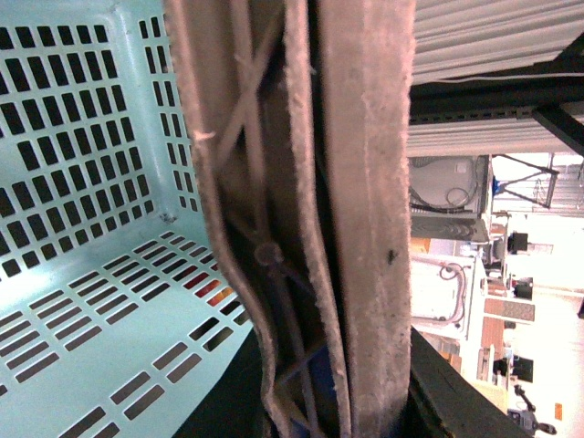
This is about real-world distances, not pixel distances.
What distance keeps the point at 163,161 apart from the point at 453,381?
1.095 ft

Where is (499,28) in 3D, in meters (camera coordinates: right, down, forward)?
(0.359, -0.337, 0.623)

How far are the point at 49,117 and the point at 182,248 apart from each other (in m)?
0.152

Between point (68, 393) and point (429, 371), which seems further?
point (68, 393)

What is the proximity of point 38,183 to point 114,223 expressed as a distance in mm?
70

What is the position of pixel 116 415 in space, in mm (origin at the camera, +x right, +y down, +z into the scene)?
(-103, 113, 212)

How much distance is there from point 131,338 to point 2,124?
18.0cm

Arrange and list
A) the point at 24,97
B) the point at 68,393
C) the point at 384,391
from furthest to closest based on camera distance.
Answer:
the point at 24,97, the point at 68,393, the point at 384,391

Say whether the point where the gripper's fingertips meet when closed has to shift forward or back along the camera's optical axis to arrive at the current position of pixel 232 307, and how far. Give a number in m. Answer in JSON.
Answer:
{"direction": "forward", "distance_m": 0.181}

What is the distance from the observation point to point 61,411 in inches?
8.46

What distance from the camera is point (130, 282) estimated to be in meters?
0.312

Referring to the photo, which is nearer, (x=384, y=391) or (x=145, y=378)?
(x=384, y=391)

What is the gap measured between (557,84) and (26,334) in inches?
33.69

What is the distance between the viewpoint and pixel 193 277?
0.314 metres

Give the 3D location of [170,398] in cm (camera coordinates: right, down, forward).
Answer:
(-7.5, 10.7, 22.2)

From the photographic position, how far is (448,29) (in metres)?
0.646

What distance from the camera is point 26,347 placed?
0.256 meters

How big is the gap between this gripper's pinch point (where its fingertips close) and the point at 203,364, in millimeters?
172

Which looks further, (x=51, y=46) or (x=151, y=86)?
(x=151, y=86)

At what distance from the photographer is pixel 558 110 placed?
0.671 meters

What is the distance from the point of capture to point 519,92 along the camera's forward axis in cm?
68.9

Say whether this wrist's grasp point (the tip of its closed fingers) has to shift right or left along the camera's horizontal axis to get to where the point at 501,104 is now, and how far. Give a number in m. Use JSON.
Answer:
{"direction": "right", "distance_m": 0.401}

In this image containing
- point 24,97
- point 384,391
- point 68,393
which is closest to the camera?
point 384,391

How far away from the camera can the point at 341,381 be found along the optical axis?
0.068 meters

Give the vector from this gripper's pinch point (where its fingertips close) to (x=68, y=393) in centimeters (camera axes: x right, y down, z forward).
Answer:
(-14.8, 8.5, 12.2)

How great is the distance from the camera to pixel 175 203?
1.212 ft

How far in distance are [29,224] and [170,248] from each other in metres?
0.114
